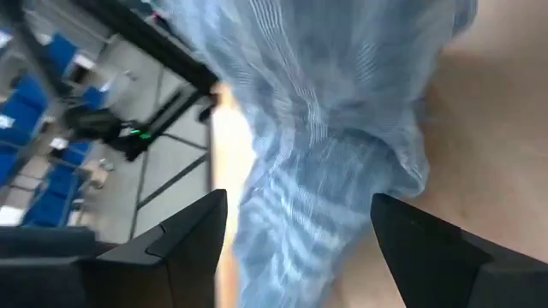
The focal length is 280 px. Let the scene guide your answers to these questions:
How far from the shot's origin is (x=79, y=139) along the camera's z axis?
0.54m

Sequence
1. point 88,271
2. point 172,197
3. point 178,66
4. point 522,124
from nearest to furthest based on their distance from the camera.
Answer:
point 88,271 → point 522,124 → point 178,66 → point 172,197

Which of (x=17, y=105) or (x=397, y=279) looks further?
(x=17, y=105)

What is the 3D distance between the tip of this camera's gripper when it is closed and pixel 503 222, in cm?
13.8

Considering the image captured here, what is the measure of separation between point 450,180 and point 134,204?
2.69m

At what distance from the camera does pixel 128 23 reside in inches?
15.72

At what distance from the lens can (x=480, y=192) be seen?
177mm

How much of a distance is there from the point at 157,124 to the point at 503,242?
1.901 feet

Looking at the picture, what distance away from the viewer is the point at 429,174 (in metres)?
0.20

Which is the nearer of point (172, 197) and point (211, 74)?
point (211, 74)

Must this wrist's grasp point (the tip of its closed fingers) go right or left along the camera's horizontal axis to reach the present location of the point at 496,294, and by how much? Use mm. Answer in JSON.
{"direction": "right", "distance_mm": 33}

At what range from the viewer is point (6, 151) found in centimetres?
273.1

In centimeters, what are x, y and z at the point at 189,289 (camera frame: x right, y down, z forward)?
(-2.2, 3.5, 7.1)

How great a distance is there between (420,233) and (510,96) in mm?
176

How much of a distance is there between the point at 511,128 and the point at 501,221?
62 mm

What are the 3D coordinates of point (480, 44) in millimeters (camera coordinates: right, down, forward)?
(162, -88, 216)

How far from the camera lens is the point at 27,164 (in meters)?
2.95

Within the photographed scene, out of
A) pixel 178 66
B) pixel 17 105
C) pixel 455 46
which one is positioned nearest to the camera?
pixel 455 46

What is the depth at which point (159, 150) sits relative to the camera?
2.57 meters

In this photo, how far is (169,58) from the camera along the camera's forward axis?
0.45 meters

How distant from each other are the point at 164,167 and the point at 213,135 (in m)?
2.10

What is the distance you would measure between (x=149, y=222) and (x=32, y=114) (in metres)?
1.99

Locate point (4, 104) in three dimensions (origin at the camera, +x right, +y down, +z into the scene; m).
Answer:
(-2.686, -0.508, 2.724)

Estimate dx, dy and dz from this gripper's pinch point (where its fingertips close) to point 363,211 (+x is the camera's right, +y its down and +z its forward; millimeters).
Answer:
(45, 17, 65)

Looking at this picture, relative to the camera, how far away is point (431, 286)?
7.2cm

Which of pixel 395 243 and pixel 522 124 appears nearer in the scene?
pixel 395 243

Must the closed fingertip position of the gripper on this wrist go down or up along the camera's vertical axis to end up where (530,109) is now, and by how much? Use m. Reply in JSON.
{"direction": "up", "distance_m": 0.048}
